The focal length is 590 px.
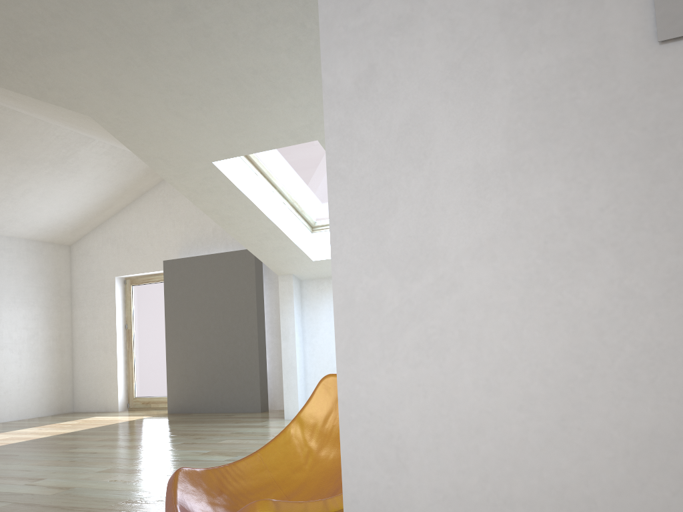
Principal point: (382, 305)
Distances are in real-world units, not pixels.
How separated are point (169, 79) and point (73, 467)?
9.93 feet

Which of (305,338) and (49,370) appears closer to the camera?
(305,338)

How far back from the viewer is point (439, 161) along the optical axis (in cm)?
70

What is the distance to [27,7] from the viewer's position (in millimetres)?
3809

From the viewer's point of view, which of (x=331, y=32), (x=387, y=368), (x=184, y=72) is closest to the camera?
(x=387, y=368)

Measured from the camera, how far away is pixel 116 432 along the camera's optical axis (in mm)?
6689

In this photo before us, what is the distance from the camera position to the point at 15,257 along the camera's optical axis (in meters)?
9.02

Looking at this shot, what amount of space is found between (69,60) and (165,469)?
3.00 metres

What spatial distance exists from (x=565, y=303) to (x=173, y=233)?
9176mm

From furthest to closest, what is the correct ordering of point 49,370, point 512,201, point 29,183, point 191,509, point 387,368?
point 49,370 → point 29,183 → point 191,509 → point 387,368 → point 512,201

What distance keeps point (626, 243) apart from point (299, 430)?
1.52 metres

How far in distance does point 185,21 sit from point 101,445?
3963mm

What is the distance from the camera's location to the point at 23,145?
725cm

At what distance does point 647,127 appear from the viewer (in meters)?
0.62

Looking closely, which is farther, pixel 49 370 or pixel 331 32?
pixel 49 370

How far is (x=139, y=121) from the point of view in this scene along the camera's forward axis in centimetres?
474

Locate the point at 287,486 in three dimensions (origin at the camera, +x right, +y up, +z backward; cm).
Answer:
(-29, -56, -184)

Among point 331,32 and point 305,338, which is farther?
point 305,338

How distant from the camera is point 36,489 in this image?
3.85 meters

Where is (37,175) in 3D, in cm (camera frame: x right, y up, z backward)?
(-460, 173, -788)

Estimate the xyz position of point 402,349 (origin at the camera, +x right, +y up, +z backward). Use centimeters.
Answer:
(2, -5, -71)

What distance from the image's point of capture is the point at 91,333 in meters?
9.67

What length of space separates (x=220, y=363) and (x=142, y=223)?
281cm
